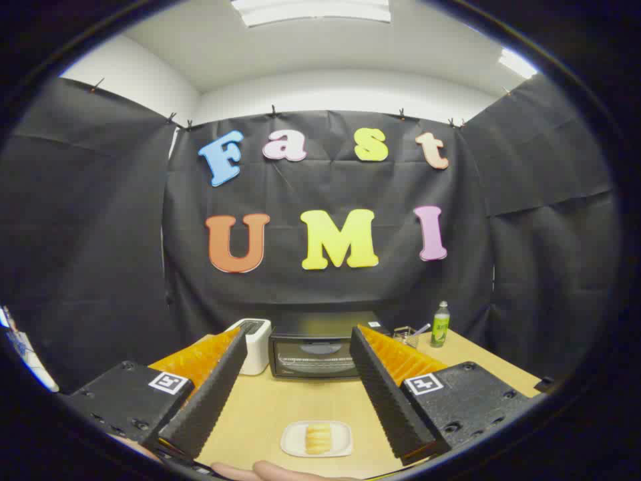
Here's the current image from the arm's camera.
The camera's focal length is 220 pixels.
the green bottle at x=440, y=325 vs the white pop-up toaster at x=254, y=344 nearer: the white pop-up toaster
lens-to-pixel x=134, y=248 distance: 73 cm
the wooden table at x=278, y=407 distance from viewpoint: 37 cm
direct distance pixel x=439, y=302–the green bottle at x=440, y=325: 33 cm
